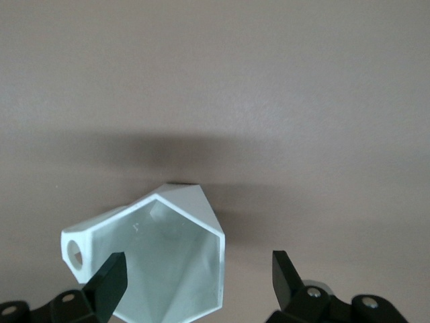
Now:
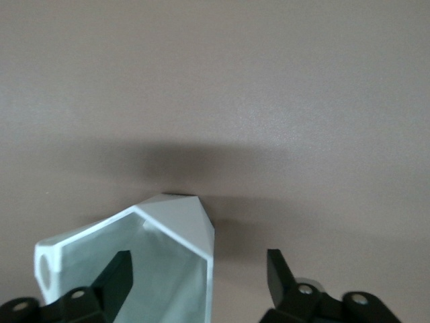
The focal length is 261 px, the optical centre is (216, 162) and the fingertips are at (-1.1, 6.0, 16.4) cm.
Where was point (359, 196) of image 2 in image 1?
[344, 180]
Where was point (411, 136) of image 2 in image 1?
[386, 126]
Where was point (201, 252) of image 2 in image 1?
[215, 231]
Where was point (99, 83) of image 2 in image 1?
[103, 81]
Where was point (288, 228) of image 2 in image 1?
[282, 210]
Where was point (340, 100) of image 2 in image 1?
[325, 95]
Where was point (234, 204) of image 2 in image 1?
[233, 190]
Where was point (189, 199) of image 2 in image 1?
[193, 187]
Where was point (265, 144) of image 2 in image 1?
[259, 135]
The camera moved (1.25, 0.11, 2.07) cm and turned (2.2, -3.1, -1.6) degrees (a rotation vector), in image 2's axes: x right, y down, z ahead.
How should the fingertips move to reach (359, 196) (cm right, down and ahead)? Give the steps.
In image 1: (344, 180)
Lens distortion: small
With the camera's turn undone = (344, 180) rotated by (-2.2, 3.1, 1.6) degrees = (362, 195)
Parallax in x = 362 − 359 = 3 px, too small to triangulate
Depth ≈ 21.1 cm
Right of the camera = (x − centre x) × depth / focal length = (359 − 216) × 21.1 / 261 = 11.6 cm
Down from the camera = (y − centre y) × depth / focal length = (196 − 162) × 21.1 / 261 = 2.7 cm
Offset = (right, down, depth) − fingertips = (11.6, 2.7, 21.1) − (-1.1, 6.0, 16.4) = (12.7, -3.3, 4.7) cm
Between the fingers? no
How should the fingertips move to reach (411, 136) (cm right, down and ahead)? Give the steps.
In image 1: (386, 126)
Lens distortion: small
With the camera's turn undone = (386, 126) rotated by (-2.2, 3.1, 1.6) degrees = (407, 140)
Parallax in x = 407 − 411 = -4 px, too small to triangulate
Depth ≈ 20.4 cm
Right of the camera ≈ 15.4 cm
Down from the camera ≈ -2.1 cm
Offset = (right, down, depth) − fingertips = (15.4, -2.1, 20.4) − (-1.1, 6.0, 16.4) = (16.5, -8.1, 4.0) cm
Between the fingers? no
